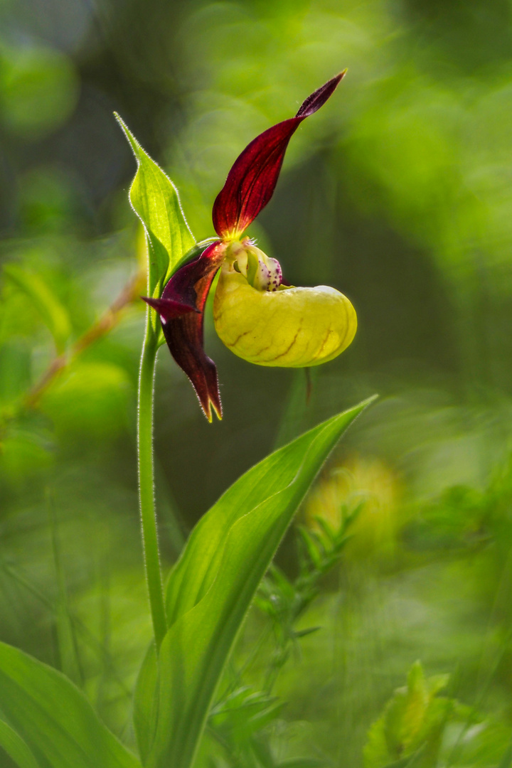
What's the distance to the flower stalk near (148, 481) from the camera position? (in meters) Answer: 0.177 meters
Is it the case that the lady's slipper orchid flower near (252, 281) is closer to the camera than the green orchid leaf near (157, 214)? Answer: Nope
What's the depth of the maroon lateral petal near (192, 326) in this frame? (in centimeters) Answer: 18.4 centimeters
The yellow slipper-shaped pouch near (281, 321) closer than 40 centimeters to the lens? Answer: Yep
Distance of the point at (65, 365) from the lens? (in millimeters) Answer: 261 millimeters
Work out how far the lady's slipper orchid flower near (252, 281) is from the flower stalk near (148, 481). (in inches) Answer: 2.5 inches
